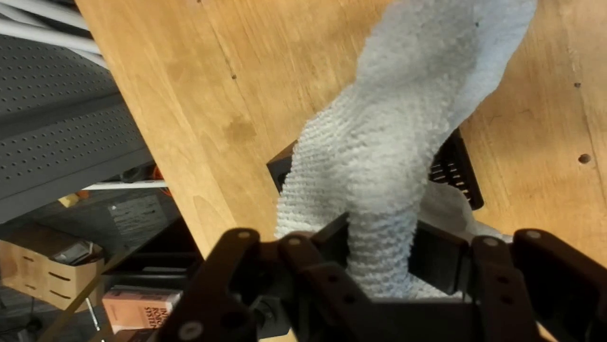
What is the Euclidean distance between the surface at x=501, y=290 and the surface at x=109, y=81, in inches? 46.7
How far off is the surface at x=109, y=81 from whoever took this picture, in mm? 1043
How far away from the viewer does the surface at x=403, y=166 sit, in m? 0.138
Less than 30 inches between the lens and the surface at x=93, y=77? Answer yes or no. no
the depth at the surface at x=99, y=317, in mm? 1921
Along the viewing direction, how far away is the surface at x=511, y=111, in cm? 32.7
